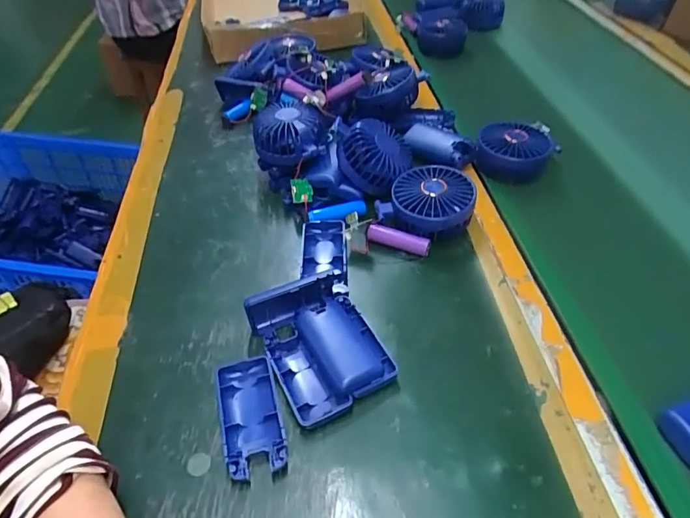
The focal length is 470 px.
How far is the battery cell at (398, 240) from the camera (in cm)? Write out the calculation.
Edge pixels: (367, 230), (429, 249)
Real size ≈ 6.7 cm
Size in the image = √((429 - 367)² + (249 - 230)²) = 65 px
Depth = focal length · real size / size in the image = 470 · 6.7 / 65 = 48.4 cm
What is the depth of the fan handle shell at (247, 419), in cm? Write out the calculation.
Edge pixels: (225, 366), (248, 481)
Real size ≈ 9.1 cm
Size in the image = √((248 - 225)² + (481 - 366)²) = 117 px
Depth = focal length · real size / size in the image = 470 · 9.1 / 117 = 36.6 cm
